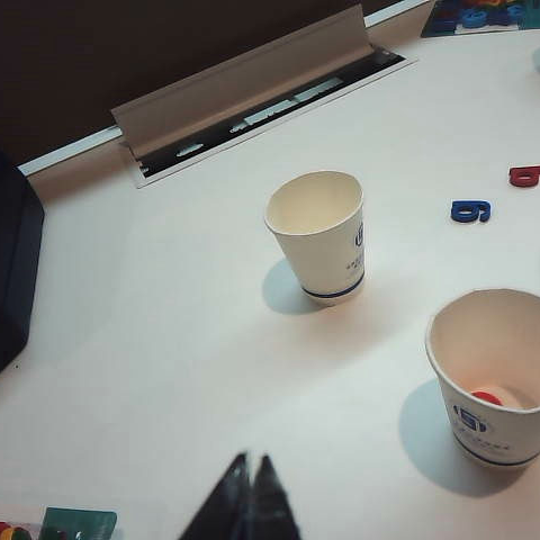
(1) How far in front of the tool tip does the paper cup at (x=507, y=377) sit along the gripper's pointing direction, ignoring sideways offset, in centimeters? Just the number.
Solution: 17.3
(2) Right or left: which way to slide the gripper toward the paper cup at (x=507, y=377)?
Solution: right
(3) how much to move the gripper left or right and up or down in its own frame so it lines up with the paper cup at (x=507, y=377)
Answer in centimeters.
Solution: 13.0 to the right, then 12.3 down
